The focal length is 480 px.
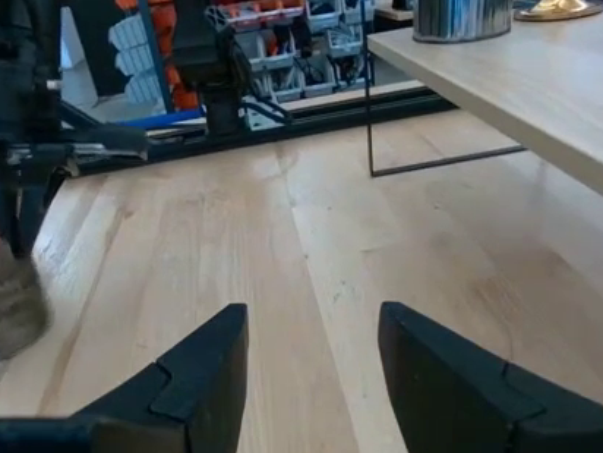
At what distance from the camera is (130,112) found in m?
3.104

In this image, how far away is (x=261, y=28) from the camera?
2285 mm

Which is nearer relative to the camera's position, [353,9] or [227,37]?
[227,37]

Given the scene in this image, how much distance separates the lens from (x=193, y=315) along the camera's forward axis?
36.5cm

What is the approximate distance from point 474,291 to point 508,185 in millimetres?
177

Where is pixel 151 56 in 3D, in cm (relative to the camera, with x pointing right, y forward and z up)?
(-83.7, 261.4, 94.2)

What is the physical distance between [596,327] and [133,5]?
9.213 feet

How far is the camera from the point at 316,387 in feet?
0.954

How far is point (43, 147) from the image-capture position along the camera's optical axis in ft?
1.026

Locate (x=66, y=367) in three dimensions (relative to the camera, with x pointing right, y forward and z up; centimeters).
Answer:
(-17.0, 32.9, -10.2)

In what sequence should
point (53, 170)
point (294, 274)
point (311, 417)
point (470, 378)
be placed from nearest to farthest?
point (470, 378)
point (311, 417)
point (53, 170)
point (294, 274)

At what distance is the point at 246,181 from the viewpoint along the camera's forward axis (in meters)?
0.578

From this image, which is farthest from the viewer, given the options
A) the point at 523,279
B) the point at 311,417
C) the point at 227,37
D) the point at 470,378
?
the point at 227,37

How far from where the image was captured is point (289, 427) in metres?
0.268

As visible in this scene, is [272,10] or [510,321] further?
[272,10]

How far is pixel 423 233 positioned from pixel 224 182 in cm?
26.2

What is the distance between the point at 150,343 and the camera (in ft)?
1.120

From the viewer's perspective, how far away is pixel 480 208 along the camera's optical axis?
452 millimetres

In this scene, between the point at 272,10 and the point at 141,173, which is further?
the point at 272,10

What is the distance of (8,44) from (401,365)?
33.9 cm

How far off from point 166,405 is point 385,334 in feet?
0.184

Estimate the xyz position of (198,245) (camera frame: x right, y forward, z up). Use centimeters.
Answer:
(-10.1, 45.7, -1.9)

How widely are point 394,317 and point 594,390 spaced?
234 millimetres
